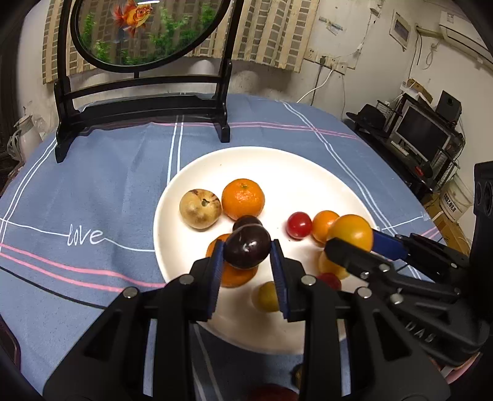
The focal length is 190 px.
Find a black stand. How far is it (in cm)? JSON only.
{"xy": [125, 109], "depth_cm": 28.6}
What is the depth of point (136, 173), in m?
0.227
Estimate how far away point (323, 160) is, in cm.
33.7
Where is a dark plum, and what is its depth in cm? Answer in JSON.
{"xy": [247, 247], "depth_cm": 10.5}
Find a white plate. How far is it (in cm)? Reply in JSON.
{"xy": [293, 184], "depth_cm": 26.2}
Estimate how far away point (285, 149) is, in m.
0.338
